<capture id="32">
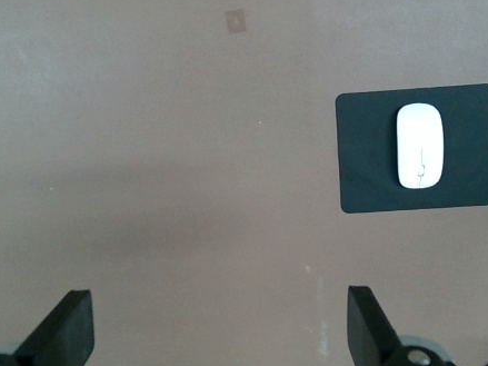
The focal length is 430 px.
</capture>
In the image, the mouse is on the right.
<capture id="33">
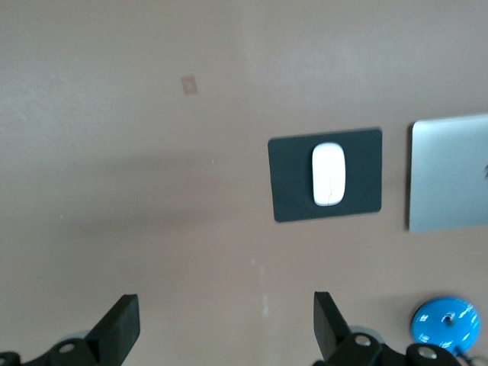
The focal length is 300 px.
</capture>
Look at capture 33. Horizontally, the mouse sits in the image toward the right.
